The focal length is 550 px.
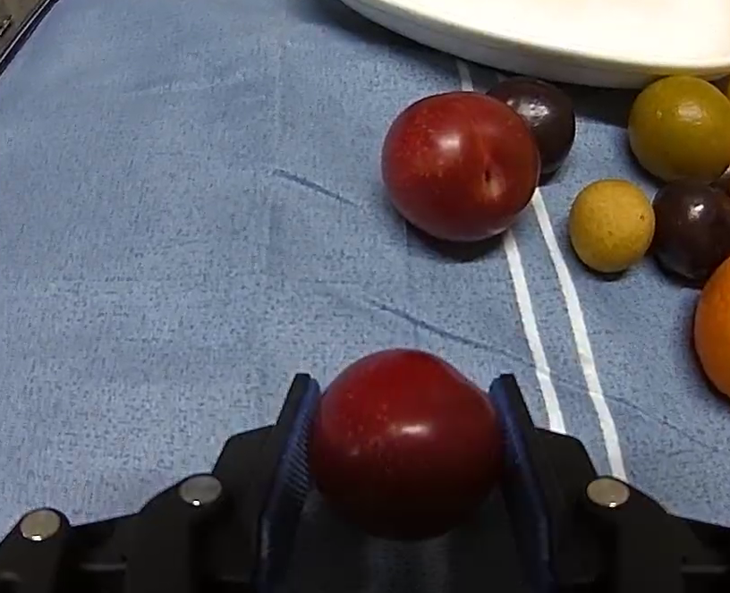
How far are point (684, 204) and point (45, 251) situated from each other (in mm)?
191

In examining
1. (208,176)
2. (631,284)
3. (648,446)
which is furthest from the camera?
(208,176)

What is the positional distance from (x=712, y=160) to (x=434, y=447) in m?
0.13

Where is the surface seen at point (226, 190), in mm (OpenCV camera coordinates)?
(-43, -32, 162)

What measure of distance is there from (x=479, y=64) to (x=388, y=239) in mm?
82

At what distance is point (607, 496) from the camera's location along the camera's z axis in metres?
0.07

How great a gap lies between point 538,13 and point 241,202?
0.15 m

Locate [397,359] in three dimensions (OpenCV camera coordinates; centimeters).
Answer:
(0.6, 1.2, 10.3)

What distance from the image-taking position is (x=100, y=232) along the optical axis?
0.16 metres

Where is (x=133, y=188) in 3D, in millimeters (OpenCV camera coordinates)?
(-75, -33, 164)

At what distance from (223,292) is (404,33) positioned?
0.11 m

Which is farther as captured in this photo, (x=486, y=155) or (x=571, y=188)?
(x=571, y=188)

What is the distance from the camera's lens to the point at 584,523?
72 millimetres

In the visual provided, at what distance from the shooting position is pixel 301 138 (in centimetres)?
17.2

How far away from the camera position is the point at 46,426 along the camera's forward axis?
12.3 cm

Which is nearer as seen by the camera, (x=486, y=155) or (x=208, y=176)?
(x=486, y=155)

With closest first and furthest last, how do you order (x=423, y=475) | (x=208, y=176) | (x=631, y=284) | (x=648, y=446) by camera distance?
(x=423, y=475), (x=648, y=446), (x=631, y=284), (x=208, y=176)

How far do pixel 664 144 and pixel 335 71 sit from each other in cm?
11.7

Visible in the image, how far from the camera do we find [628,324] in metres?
0.14

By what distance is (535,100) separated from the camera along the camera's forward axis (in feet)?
0.50

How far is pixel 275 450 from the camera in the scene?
0.09 m

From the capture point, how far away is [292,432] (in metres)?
0.10

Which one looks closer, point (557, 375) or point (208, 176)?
point (557, 375)
